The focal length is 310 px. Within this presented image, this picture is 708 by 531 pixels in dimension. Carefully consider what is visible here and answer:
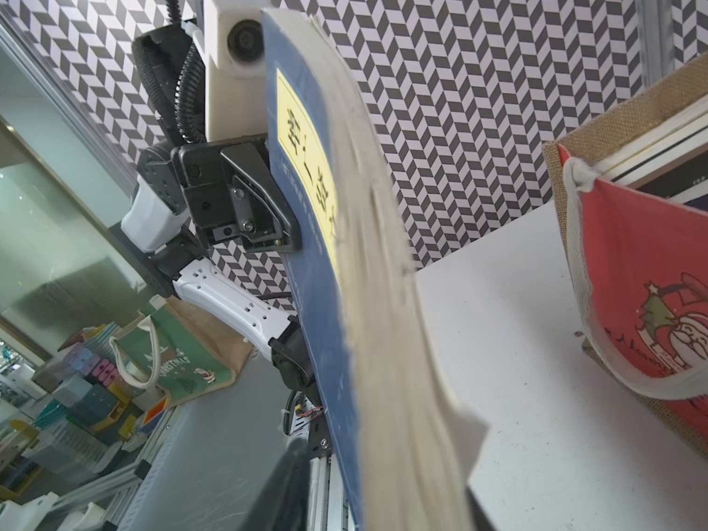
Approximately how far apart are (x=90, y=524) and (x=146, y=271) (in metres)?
0.523

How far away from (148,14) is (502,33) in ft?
1.997

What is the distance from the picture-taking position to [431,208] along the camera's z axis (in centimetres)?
68.5

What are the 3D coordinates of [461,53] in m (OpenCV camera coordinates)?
(0.189, -0.349, 0.571)

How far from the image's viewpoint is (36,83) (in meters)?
0.544

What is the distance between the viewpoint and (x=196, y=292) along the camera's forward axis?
428mm

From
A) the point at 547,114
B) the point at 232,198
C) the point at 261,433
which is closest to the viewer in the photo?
the point at 232,198

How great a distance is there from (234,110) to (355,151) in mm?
153

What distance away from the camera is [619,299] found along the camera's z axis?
258 mm

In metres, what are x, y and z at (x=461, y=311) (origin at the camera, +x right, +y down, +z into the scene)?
(0.181, 0.073, 0.540)

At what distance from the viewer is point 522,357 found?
16.46 inches

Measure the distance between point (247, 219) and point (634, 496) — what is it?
37.4cm

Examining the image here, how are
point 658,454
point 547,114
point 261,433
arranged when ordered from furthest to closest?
point 547,114
point 261,433
point 658,454

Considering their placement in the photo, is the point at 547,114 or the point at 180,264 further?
the point at 547,114

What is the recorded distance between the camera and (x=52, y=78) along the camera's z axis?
55.5 cm

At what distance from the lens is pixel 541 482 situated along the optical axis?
301 mm

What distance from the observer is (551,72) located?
23.45 inches

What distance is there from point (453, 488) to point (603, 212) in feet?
0.777

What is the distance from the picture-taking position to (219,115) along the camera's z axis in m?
0.194

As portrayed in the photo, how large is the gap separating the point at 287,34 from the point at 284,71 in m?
0.013

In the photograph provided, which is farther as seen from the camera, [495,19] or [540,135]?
[540,135]

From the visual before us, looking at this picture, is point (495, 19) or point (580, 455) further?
point (495, 19)

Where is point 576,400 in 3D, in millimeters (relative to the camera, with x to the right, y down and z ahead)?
(239, 136, 346)
